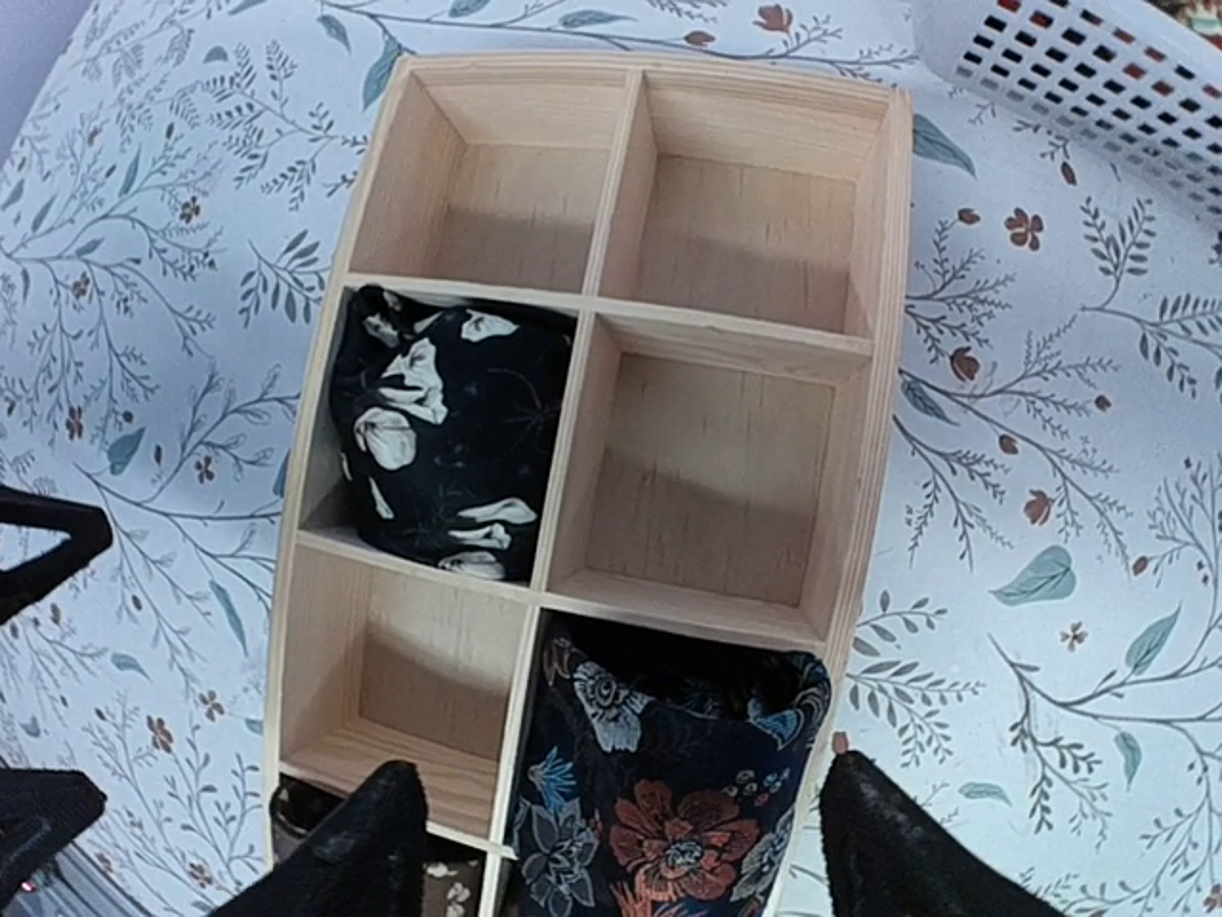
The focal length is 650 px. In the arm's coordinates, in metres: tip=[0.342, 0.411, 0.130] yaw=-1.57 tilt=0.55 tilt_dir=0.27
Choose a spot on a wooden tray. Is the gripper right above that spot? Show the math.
Wooden tray: pixel (711, 211)
Where the gripper would land: (641, 739)
Gap right in the image ≈ 0.017 m
Gap up in the image ≈ 0.145 m
Image right, in the arm's axes = (cos(yaw), sin(yaw)) = (cos(-1.57), sin(-1.57)) = (0.001, -1.000)
Image up, in the arm's axes = (-sin(yaw), cos(yaw)) = (1.000, 0.001)
Move = gap right * image right + gap up * image up = 0.017 * (0.001, -1.000) + 0.145 * (1.000, 0.001) = (0.145, -0.017) m
Goal = tip + move = (0.342, 0.411) + (0.145, -0.017) = (0.487, 0.394) m
Length of the move = sqrt(0.145^2 + (-0.017)^2) = 0.146 m
Lined up (within 0.02 m)? 0.146 >= 0.02, so no
